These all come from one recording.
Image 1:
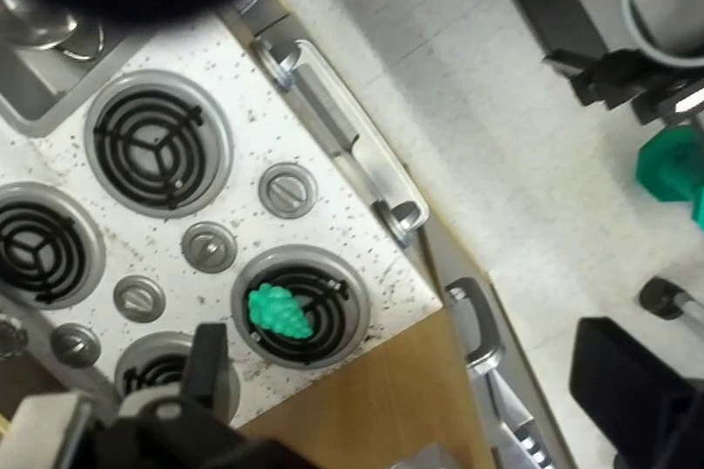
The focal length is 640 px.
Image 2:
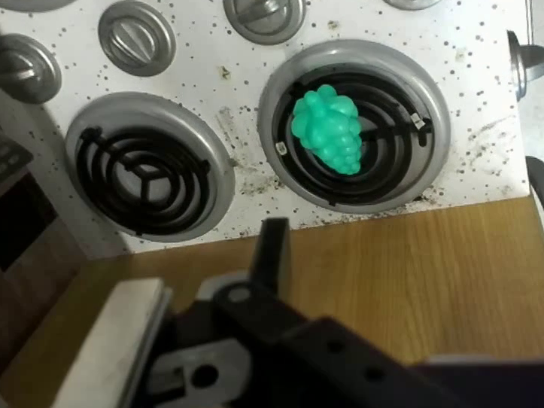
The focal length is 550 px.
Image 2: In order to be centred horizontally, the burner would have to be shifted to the left.
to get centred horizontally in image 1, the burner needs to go right.
